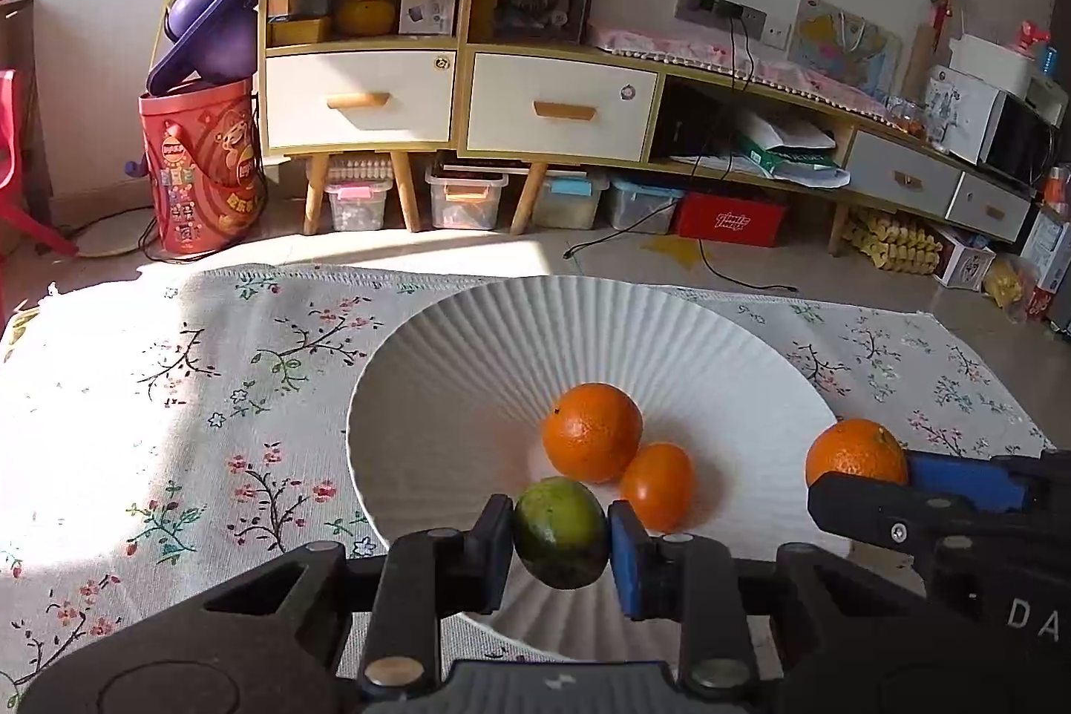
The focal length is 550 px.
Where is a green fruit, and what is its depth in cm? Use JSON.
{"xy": [562, 534], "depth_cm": 13.6}
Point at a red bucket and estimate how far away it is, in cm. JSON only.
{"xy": [202, 165], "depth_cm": 86.0}
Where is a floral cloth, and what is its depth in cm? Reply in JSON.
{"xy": [168, 410], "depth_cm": 22.7}
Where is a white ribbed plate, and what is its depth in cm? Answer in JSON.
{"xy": [458, 365], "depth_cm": 24.7}
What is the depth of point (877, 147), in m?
1.14
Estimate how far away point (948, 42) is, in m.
1.16
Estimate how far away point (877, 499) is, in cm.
12.6
